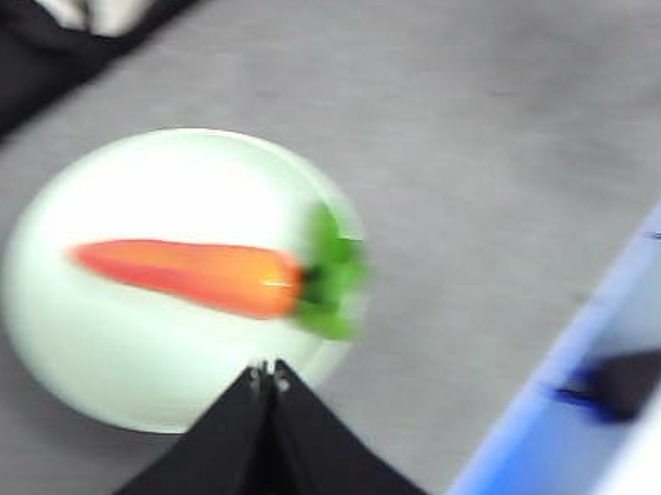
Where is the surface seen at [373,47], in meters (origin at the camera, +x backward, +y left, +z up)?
(-0.577, -0.032, 0.152)

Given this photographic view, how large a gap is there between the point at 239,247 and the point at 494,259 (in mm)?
159

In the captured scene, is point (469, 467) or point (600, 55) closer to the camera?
point (469, 467)

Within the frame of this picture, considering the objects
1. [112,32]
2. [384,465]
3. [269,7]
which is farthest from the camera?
[269,7]

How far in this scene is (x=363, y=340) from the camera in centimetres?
45.2

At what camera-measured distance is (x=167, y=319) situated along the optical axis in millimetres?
446

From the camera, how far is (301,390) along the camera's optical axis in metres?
0.118

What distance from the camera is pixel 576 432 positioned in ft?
1.401

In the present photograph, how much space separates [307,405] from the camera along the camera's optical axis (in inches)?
4.37

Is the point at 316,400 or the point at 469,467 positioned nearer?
the point at 316,400

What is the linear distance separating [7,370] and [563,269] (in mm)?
341

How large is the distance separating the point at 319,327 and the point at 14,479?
0.611ft

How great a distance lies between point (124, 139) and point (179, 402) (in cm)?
20.8

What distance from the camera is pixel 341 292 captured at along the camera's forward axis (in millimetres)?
436

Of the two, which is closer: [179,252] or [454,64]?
[179,252]

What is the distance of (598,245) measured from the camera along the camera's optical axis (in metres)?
0.490

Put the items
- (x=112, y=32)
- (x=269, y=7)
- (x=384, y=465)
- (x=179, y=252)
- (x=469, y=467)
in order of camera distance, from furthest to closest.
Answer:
(x=269, y=7) > (x=112, y=32) > (x=179, y=252) > (x=469, y=467) > (x=384, y=465)

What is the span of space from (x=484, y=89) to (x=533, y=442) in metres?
0.257

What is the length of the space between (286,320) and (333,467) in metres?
0.356

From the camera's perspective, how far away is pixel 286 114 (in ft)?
1.778

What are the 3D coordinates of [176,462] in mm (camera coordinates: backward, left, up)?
(-93, 19, -27)

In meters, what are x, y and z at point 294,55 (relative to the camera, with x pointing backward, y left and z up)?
(-0.571, 0.027, 0.146)

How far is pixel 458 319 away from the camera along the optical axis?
1.509ft
